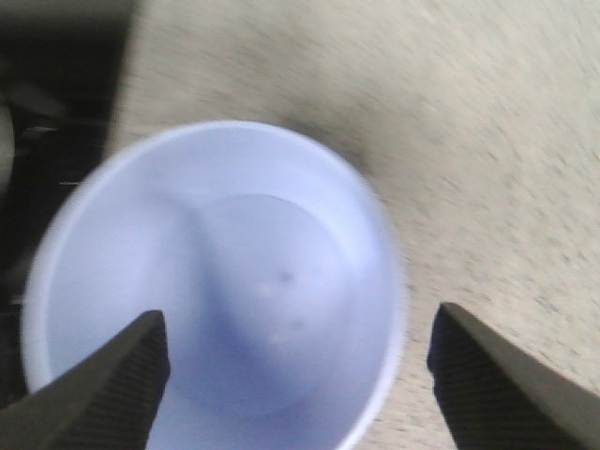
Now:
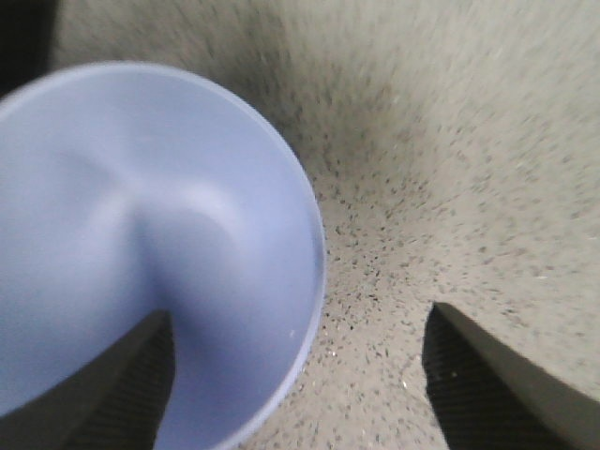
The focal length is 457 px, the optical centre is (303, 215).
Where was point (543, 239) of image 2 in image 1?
[573, 230]
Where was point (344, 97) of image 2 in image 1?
[380, 105]
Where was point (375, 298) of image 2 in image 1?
[414, 287]
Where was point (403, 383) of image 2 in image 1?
hidden
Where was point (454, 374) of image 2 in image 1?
on the gripper
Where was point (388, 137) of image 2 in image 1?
[422, 140]
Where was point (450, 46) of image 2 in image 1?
[477, 56]
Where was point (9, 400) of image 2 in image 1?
hidden
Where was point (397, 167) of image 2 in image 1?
[430, 167]
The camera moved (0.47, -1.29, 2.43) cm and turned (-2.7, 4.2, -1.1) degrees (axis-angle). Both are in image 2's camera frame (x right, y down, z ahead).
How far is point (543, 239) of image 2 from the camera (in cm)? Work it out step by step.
Same point in image 1: (573, 230)
Lens distortion: small
With the camera's turn undone = (573, 230) rotated by (2.7, -4.2, 1.1) degrees = (529, 213)
Shift in y = 213 - 239 = -26 px
Pixels from centre = 213 - 215 = -2 px
Depth = (focal length · move down - pixels from centre · move ahead) / shift = (457 · (-1.29) - (-2) · 2.43) / (-26) = (-589.53 - (-4.86)) / (-26) = -584.67 / (-26) = 22.5 cm
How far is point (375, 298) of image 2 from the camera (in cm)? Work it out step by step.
Same point in image 1: (414, 287)
Lens distortion: small
With the camera's turn undone = (414, 287) rotated by (2.7, -4.2, 1.1) degrees = (377, 266)
Shift in y = 266 - 298 = -32 px
Pixels from centre = 266 - 215 = 51 px
Depth = (focal length · move down - pixels from centre · move ahead) / shift = (457 · (-1.29) - 51 · 2.43) / (-32) = (-589.53 - 123.93) / (-32) = -713.46 / (-32) = 22.3 cm
